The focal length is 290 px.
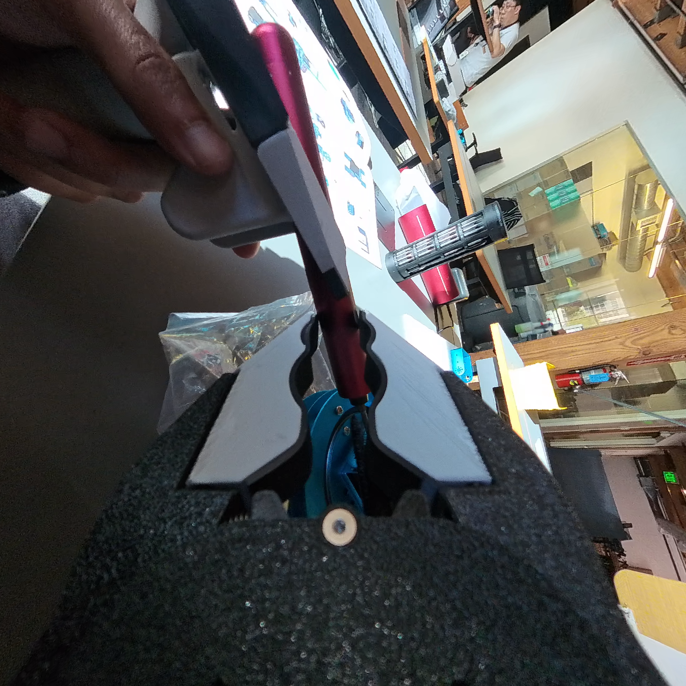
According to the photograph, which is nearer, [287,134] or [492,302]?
[287,134]

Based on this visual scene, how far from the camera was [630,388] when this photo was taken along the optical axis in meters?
3.353

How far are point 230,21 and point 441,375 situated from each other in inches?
4.72

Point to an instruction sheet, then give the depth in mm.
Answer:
(345,148), 456 mm

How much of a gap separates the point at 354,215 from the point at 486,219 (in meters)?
0.190

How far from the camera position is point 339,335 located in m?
0.140

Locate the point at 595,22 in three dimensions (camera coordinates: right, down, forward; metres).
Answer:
(4.025, -5.100, 4.583)

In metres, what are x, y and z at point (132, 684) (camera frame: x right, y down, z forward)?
(-0.027, 0.043, 0.036)

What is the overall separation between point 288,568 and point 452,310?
2.602ft

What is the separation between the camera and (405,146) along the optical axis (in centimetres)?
281.2

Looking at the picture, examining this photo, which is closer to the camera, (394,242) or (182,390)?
(182,390)

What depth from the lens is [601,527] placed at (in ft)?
4.966

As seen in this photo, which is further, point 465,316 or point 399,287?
point 465,316

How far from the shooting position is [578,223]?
4003mm

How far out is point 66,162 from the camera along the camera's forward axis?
0.352 feet

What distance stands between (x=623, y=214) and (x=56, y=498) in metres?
5.491

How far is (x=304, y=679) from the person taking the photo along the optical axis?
3.7cm

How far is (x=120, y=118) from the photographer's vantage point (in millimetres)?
110
